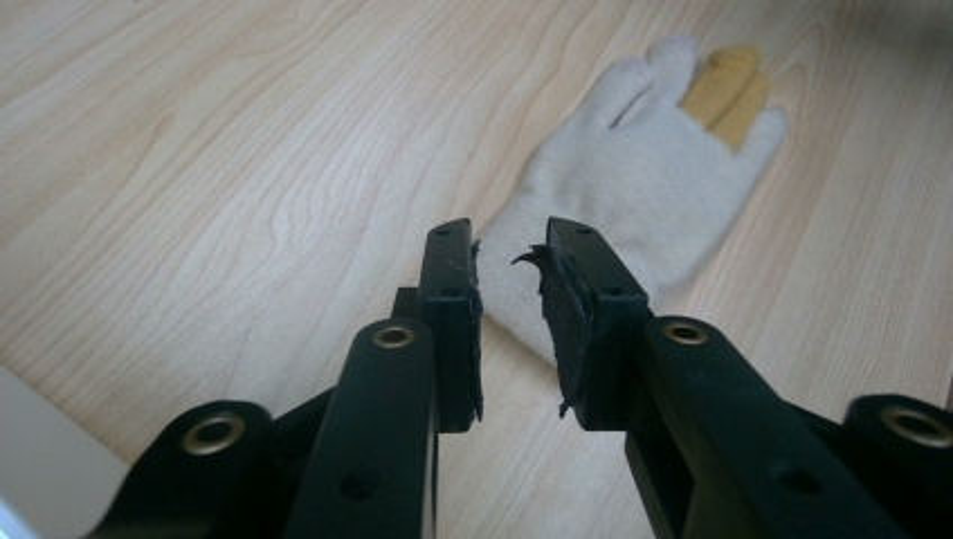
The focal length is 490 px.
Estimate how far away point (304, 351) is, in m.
0.184
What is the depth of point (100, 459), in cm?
15.9
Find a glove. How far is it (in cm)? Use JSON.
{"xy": [646, 167], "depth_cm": 20.4}
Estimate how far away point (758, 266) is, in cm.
22.2
